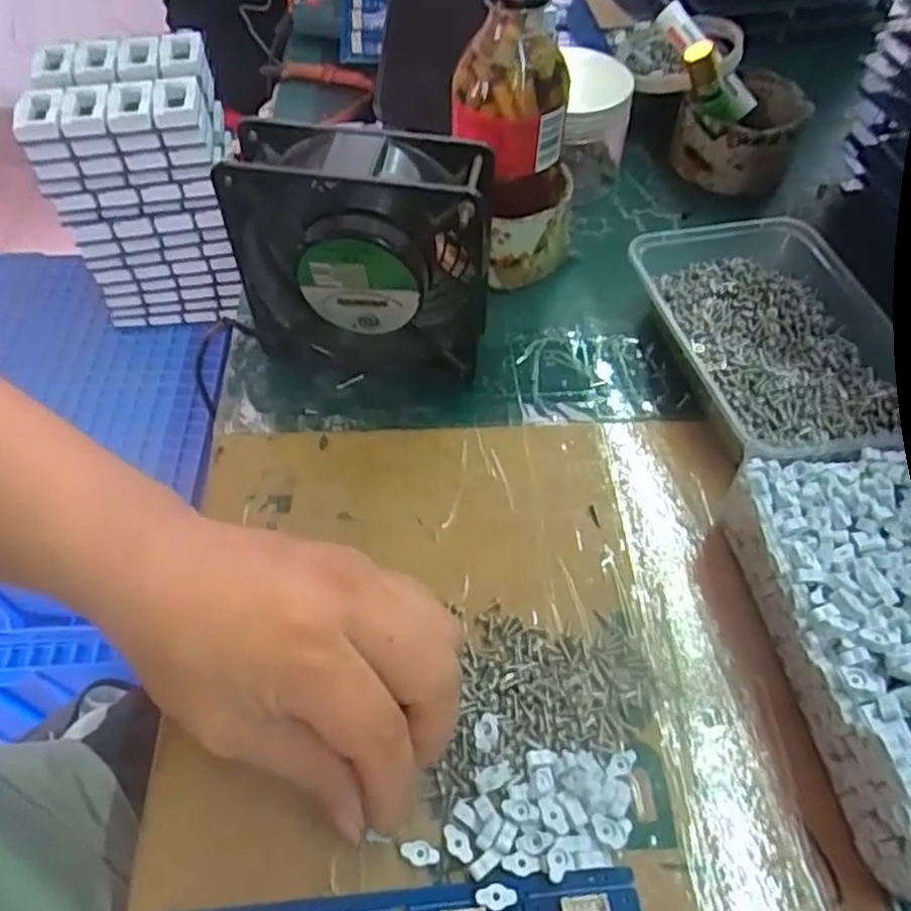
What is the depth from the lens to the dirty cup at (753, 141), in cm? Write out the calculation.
Edges: (676, 116), (811, 116)
True size across the view ≈ 9.5 cm
Apparent size = 811 − 676 = 135 px
Focal length ≈ 730 px
Distance from the camera = focal length × true size / apparent size = 730 × 9.5 / 135 = 51.4 cm
